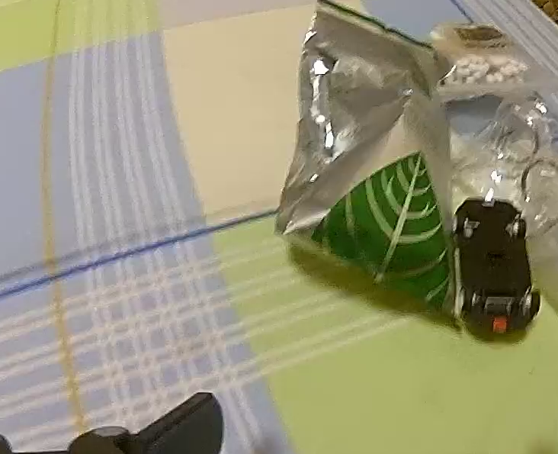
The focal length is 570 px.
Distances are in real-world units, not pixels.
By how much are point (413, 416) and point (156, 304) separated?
0.116 meters

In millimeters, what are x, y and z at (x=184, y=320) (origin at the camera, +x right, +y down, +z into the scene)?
(-40, 38, 235)

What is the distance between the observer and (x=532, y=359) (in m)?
0.222

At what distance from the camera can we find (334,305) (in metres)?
0.240

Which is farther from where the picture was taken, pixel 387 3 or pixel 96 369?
pixel 387 3

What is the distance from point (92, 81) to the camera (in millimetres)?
332

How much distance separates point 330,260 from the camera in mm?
231

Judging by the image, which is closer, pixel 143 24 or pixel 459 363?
pixel 459 363

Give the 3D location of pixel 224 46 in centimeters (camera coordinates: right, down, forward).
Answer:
(-3.8, -11.6, 35.5)

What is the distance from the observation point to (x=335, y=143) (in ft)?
0.854

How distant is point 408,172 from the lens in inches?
9.33

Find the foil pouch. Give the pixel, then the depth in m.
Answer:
(362, 175), 0.232 m

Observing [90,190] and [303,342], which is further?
[90,190]

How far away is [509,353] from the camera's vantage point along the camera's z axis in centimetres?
22.4

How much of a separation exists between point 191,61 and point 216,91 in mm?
36

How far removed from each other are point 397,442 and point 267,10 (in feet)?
0.993

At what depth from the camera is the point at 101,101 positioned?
0.320 m

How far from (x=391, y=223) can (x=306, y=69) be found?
12.4 cm
